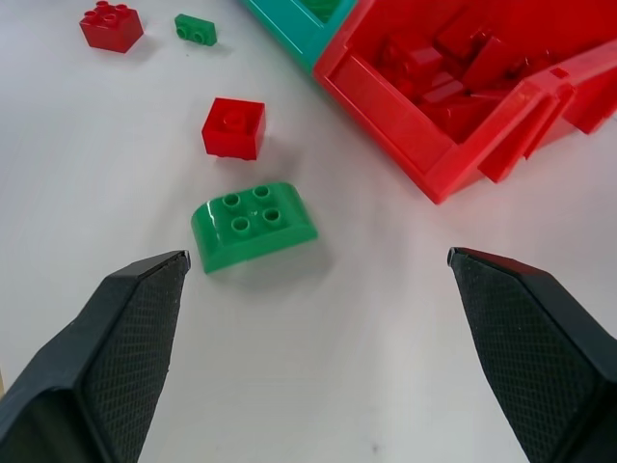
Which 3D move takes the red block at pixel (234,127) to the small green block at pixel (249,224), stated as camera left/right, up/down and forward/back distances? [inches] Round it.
right by 1 inch, down by 2 inches, back by 1 inch
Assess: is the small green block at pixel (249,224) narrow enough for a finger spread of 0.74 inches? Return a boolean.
false
